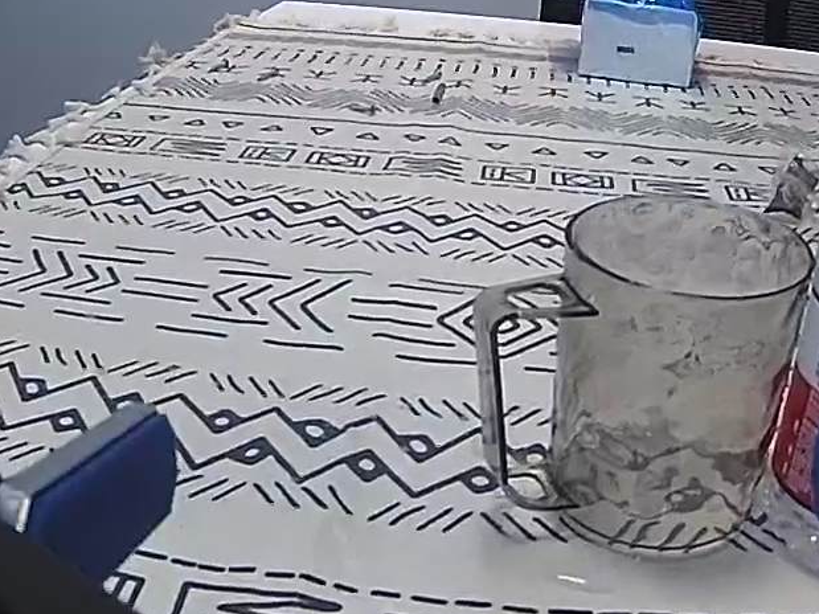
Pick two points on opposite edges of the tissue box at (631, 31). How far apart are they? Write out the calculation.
Physical span ≈ 11.0 cm
Opposite edges: (583, 26), (697, 38)
Span in pixels = √((697 − 583)² + (38 − 26)²) = 115 px
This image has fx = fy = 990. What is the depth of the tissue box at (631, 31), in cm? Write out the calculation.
Depth = focal length × physical span / span in pixels = 990 × 11.0 / 115 = 94.7 cm
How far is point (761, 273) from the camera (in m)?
0.318
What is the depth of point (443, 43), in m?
1.042
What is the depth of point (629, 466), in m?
0.318
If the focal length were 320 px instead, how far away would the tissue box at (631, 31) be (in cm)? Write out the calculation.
Depth = focal length × physical span / span in pixels = 320 × 11.0 / 115 = 30.6 cm
